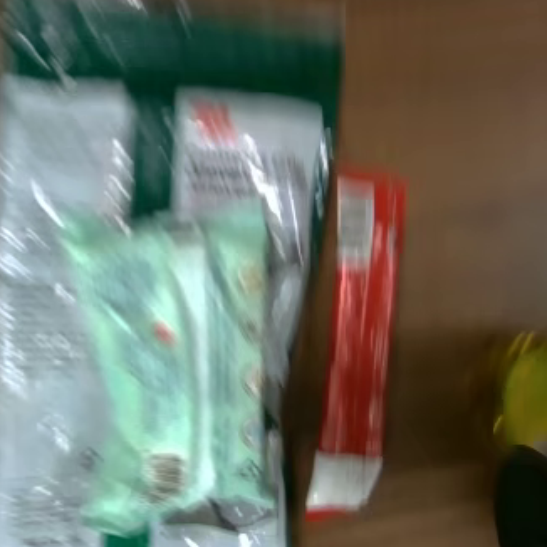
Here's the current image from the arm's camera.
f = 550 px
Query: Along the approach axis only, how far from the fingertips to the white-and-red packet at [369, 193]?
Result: 6.3 inches
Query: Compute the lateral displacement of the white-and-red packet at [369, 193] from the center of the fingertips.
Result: Right by 2.2 inches
